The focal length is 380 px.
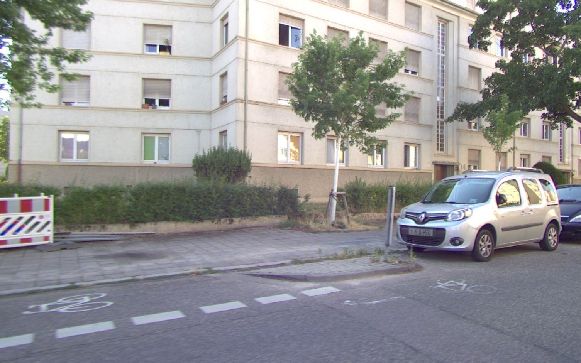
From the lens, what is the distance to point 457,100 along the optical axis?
28072 mm

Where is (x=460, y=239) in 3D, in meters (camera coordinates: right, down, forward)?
(3.17, 1.04, 7.19)

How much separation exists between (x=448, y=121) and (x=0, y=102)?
26.3 meters

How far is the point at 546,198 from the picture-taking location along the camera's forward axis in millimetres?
8949

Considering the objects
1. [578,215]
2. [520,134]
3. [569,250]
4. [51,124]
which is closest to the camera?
[569,250]

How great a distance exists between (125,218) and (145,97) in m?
17.4

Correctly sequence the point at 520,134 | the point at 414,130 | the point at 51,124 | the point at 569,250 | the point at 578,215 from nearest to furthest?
1. the point at 569,250
2. the point at 578,215
3. the point at 51,124
4. the point at 414,130
5. the point at 520,134

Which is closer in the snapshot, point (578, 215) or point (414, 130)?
point (578, 215)

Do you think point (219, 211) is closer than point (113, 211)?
No

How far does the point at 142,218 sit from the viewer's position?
31.9 ft

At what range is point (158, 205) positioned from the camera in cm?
996

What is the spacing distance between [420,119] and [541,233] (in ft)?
59.6

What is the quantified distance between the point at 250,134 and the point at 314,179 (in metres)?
4.53

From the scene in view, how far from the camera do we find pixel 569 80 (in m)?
23.1

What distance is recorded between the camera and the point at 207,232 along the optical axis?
9.75 metres

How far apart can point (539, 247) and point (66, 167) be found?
853 inches

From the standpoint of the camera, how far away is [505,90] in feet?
70.2

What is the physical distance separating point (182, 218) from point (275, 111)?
10853 mm

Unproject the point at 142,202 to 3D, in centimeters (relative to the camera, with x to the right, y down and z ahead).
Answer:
(-382, 52, 973)

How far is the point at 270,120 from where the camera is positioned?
1969 cm

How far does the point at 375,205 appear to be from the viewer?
14372 mm

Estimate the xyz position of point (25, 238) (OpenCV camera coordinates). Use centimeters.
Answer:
(-529, 110, 749)

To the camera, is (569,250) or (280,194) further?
(280,194)
